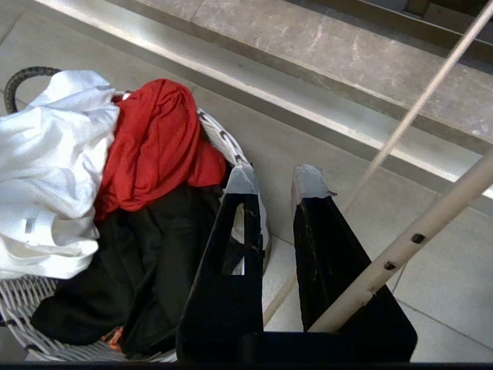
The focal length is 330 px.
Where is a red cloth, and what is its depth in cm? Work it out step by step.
Location: (161, 157)
Opposite edges: (130, 95), (162, 195)
Size in pixels = √((162 - 130)² + (195 - 95)²) = 105 px
True size ≈ 12.6 cm
Distance from the camera = focal length · true size / size in pixels = 330 · 12.6 / 105 = 39.6 cm
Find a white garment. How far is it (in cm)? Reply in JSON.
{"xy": [20, 181], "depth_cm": 34.8}
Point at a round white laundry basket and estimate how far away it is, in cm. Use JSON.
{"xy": [20, 293], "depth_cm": 43.6}
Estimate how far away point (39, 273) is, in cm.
36.9
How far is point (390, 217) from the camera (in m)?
0.69
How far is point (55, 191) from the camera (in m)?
0.35
